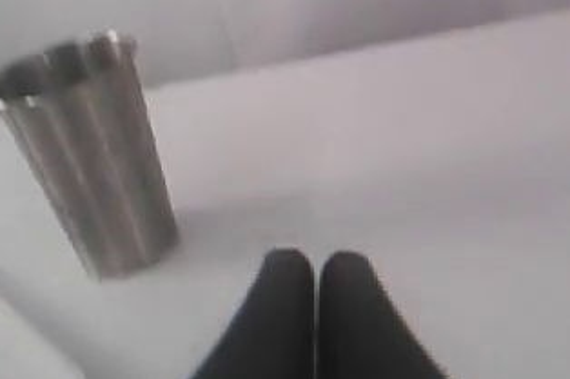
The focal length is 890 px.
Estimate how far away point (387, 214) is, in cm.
54.9
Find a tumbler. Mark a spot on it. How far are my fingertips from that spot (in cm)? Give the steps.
Where the fingertips would meet: at (315, 353), depth ~ 12.0 cm
Tumbler: at (86, 180), depth ~ 52.7 cm
Ahead = object depth - fingertip depth = 52.7 - 12.0 = 40.7 cm
Right of the fingertips ~ -12.9 cm
Down from the fingertips ~ 1.2 cm
Distance = sqrt(ahead**2 + right**2 + down**2) = sqrt(40.7**2 + (-12.9)**2 + 1.2**2) = 42.7 cm
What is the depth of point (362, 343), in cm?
8.9
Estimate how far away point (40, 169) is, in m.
0.533
